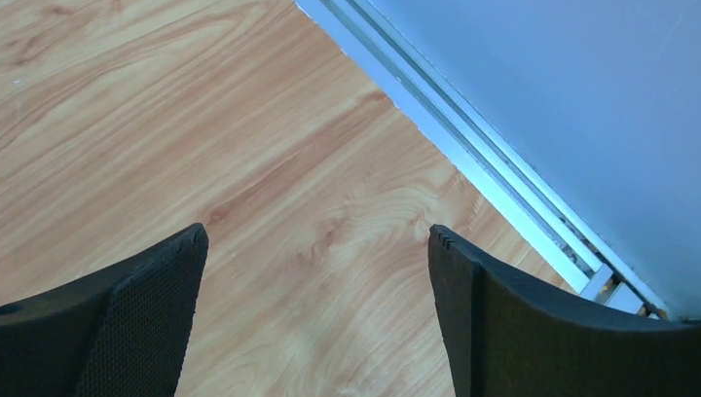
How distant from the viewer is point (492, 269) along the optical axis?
10.5 centimetres

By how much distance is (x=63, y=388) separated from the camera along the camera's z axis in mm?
70

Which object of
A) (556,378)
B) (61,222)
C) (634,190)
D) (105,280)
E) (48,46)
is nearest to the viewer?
(556,378)

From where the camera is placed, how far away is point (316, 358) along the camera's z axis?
24.4 centimetres

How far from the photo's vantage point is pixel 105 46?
0.889 feet

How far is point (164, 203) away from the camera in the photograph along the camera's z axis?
0.251m

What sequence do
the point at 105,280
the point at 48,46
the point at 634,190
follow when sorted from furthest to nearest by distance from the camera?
the point at 634,190
the point at 48,46
the point at 105,280

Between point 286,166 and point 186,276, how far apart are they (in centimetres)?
15.4

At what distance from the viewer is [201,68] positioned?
0.920 feet

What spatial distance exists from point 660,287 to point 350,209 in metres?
0.260

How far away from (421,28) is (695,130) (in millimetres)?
210

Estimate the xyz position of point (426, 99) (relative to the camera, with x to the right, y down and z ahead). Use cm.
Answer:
(6.5, -8.4, 35.7)

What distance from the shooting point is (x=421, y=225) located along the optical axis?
0.280 meters

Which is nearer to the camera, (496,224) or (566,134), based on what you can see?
(496,224)

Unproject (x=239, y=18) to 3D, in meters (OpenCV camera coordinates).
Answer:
(-0.082, -0.131, 0.297)

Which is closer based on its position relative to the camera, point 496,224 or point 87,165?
point 87,165

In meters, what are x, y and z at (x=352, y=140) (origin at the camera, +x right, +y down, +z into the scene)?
(0.001, -0.040, 0.288)

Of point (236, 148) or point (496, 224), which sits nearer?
point (236, 148)

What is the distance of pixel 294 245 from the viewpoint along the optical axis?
10.22 inches

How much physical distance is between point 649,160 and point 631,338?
30.0 centimetres

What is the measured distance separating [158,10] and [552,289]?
12.04 inches

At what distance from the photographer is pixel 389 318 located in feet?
0.849

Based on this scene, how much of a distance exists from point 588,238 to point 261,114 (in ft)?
0.902
